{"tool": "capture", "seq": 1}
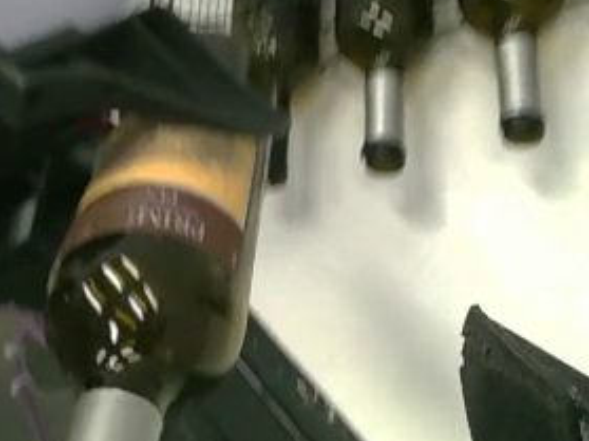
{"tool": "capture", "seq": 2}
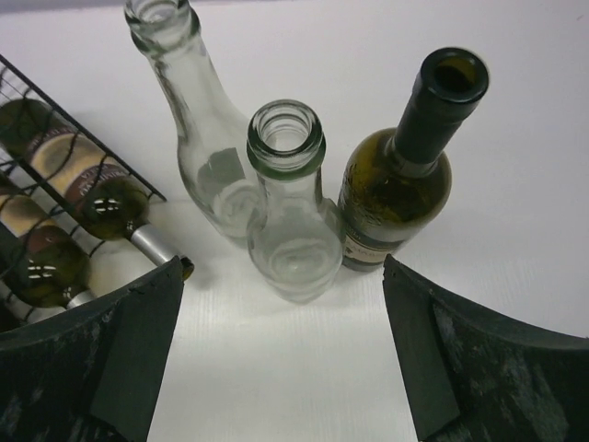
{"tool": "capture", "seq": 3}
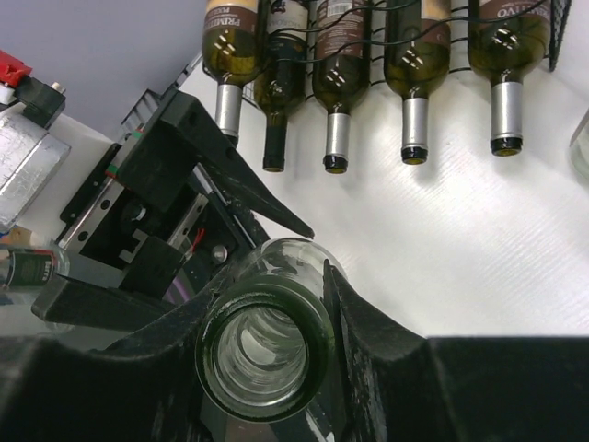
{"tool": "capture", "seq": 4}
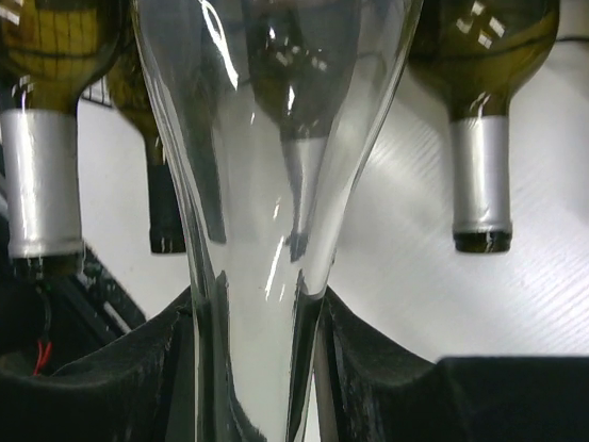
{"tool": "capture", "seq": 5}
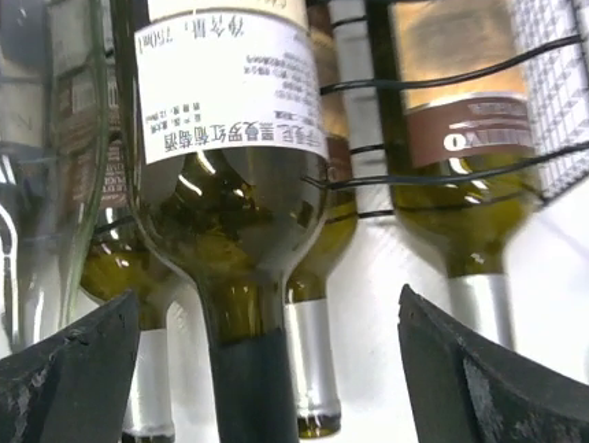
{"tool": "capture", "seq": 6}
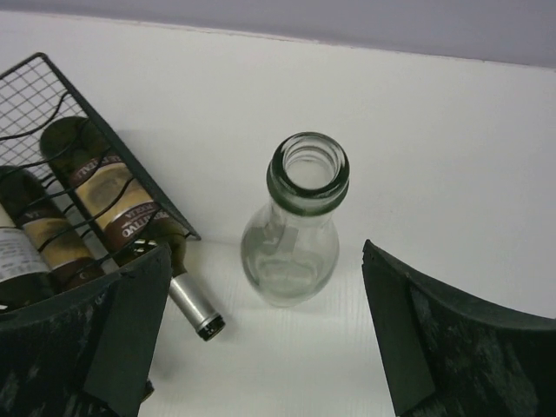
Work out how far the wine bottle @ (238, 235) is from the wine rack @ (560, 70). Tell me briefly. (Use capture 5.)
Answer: Somewhere around 251 mm.
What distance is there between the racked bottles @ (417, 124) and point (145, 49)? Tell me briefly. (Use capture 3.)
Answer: Best guess: 516 mm.
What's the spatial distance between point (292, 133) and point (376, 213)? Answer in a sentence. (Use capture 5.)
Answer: They're about 163 mm apart.
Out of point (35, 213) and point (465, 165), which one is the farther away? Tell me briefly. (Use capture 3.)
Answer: point (465, 165)
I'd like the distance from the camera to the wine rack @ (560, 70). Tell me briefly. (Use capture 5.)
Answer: Roughly 325 mm from the viewpoint.
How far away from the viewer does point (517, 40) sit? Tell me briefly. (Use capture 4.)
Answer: Approximately 201 mm.
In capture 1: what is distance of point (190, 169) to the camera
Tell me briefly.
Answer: Estimated at 315 mm.
